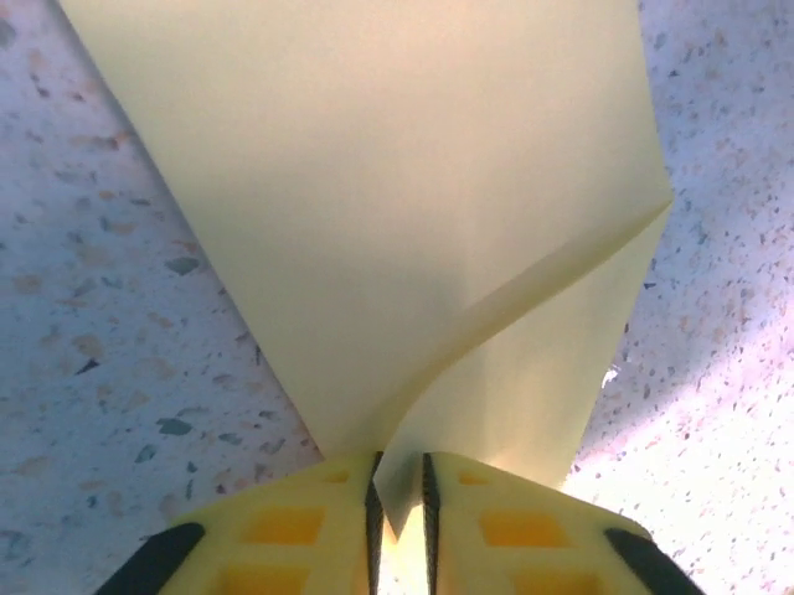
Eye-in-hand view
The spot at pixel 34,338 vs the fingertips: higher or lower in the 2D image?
Higher.
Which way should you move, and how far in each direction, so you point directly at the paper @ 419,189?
Right by 0 centimetres / up by 5 centimetres.
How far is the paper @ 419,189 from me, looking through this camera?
9 centimetres.
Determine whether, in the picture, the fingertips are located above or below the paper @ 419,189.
Below.
